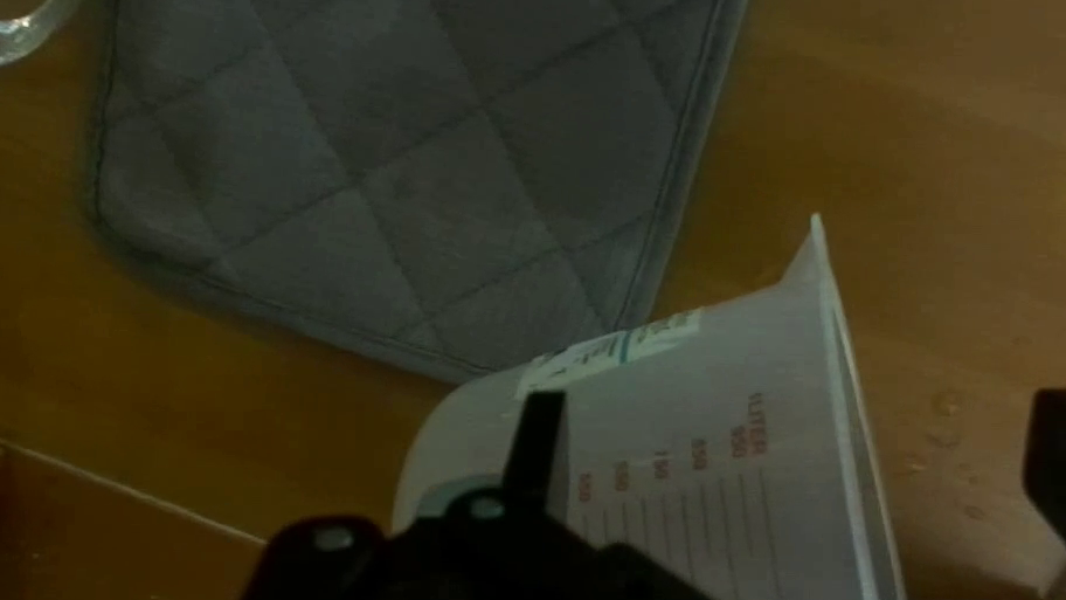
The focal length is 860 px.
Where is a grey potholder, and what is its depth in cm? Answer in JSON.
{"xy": [420, 61], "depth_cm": 28.2}
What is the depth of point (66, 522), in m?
0.333
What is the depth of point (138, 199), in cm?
30.3
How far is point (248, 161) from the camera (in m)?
0.295
